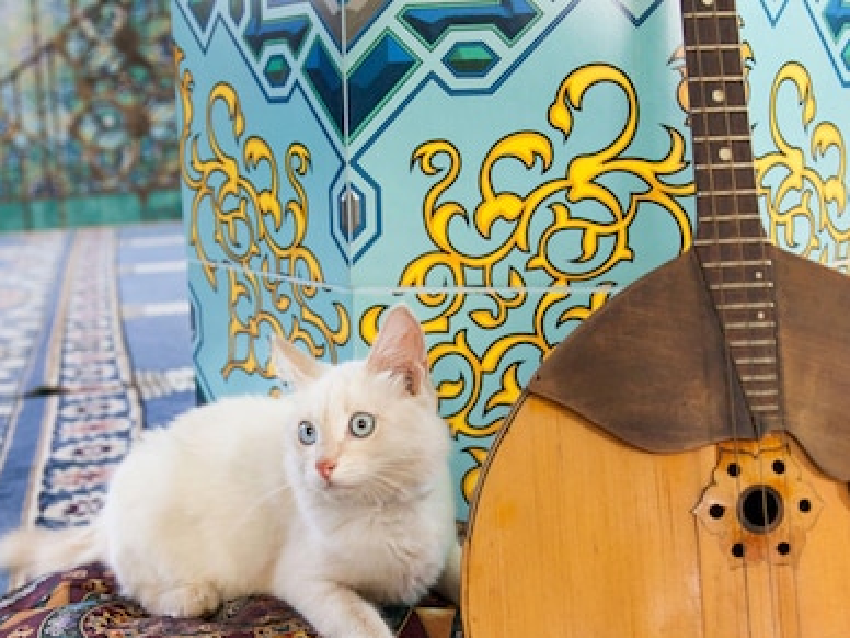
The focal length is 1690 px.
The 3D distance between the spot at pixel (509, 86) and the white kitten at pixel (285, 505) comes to 1.3 ft.
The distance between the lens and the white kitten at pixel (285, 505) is 4.7 ft.
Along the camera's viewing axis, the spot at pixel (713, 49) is 3.9 ft out.
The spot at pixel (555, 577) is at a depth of 3.7 ft.
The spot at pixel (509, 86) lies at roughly 4.7 ft from the camera.
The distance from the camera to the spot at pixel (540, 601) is 3.7 ft.
